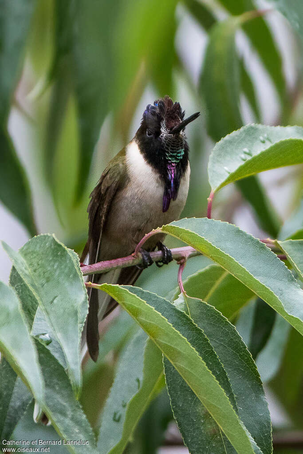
Report the depth value at the spot at pixel (x=168, y=207).
=> 466 mm
How far off is the pink branch at (x=137, y=260) from whoever took this picture?
=> 376 mm
Can you estimate how far the spot at pixel (x=128, y=384) is from the pink branch at (x=137, y=260)?
=> 53 mm
what is distance of the spot at pixel (x=199, y=18) to the camera
=> 529 mm
i need the depth for the spot at pixel (x=108, y=69)
=> 457 mm
For this image, determine the depth of the spot at pixel (x=128, y=384).
=> 365 mm
